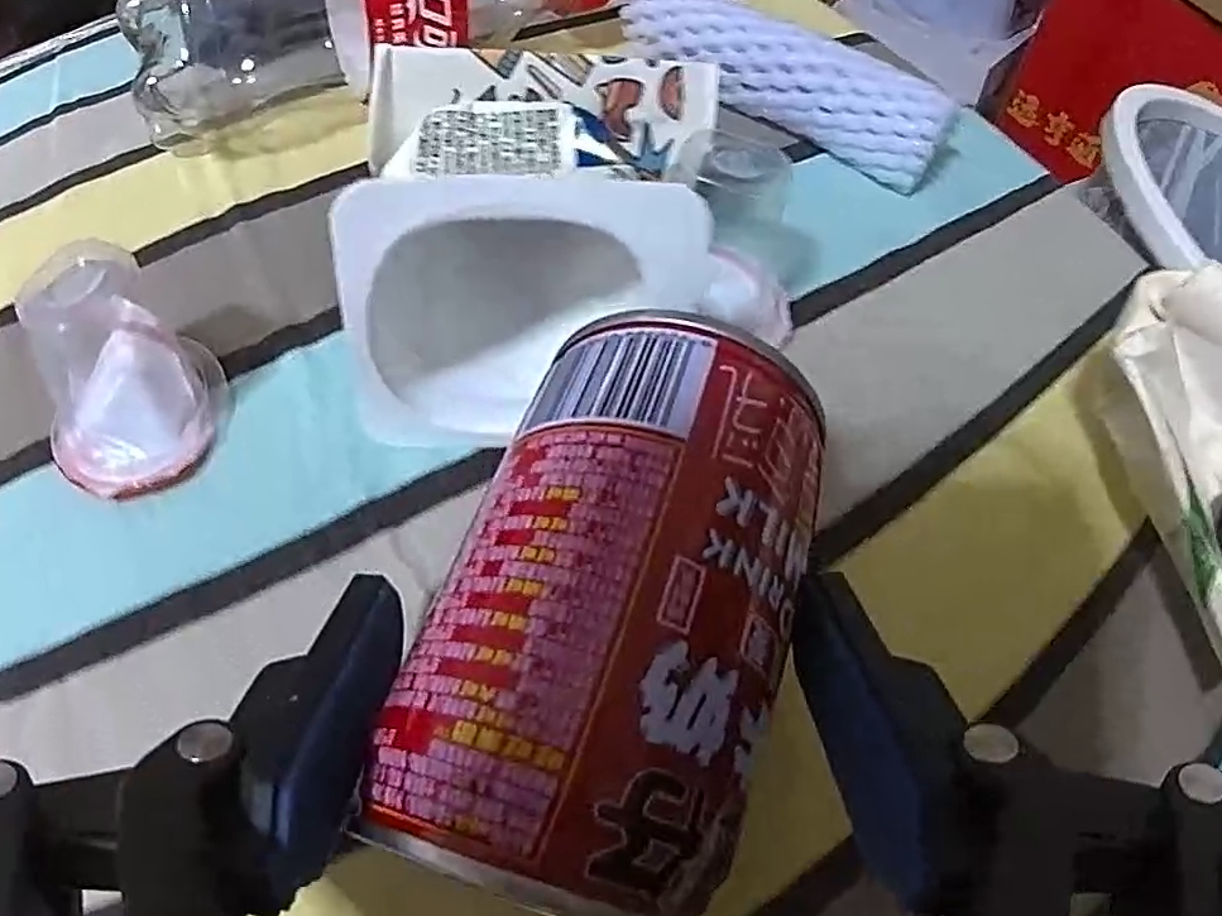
- Is there a red milk can in view? Reply YES or NO.
- YES
